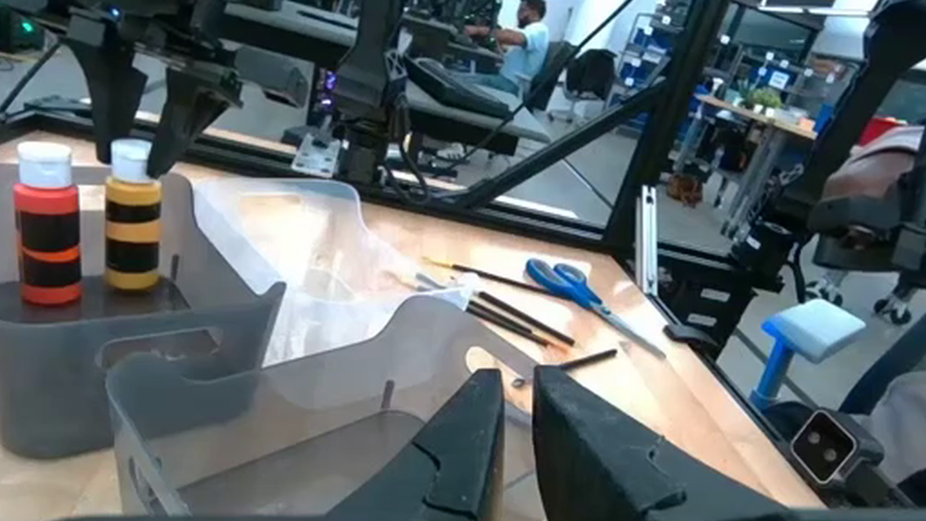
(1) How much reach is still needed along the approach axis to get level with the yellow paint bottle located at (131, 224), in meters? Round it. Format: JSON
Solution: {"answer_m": 0.30}
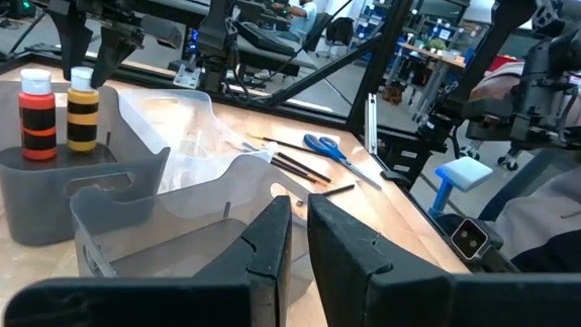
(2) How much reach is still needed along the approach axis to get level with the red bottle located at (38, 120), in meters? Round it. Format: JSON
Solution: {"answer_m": 0.26}
